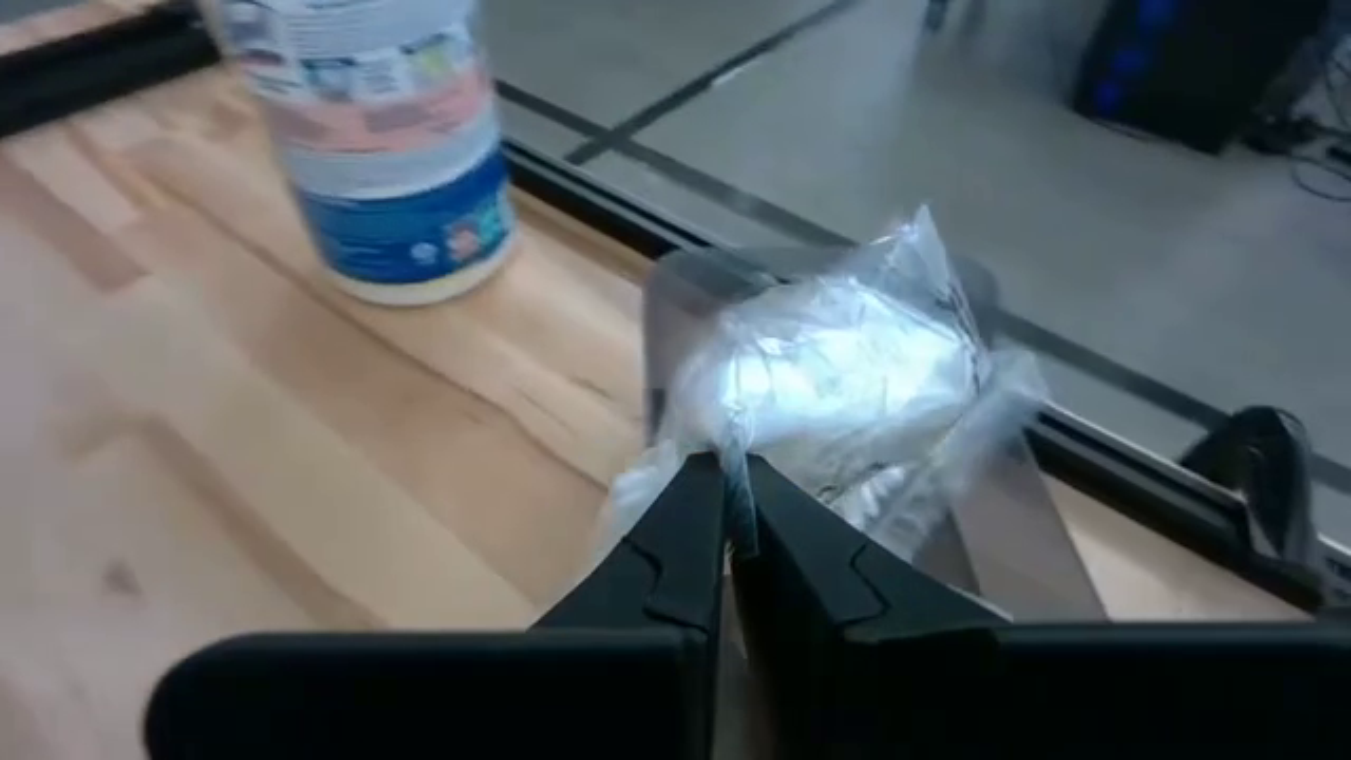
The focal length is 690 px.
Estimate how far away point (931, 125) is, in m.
2.180
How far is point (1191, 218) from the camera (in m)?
1.904
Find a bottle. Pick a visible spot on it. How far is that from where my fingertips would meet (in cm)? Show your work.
Where the fingertips would meet: pixel (738, 492), depth ≈ 10.9 cm
Bottle: pixel (364, 70), depth ≈ 26.6 cm
Forward = object depth − fingertip depth = 26.6 − 10.9 = 15.7 cm
Right of the fingertips ≈ -13.0 cm
Down from the fingertips ≈ -13.7 cm
Straight-line distance = √(forward² + right² + down²) = √(15.7² + (-13.0)² + (-13.7)²) = 24.6 cm
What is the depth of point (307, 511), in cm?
28.3
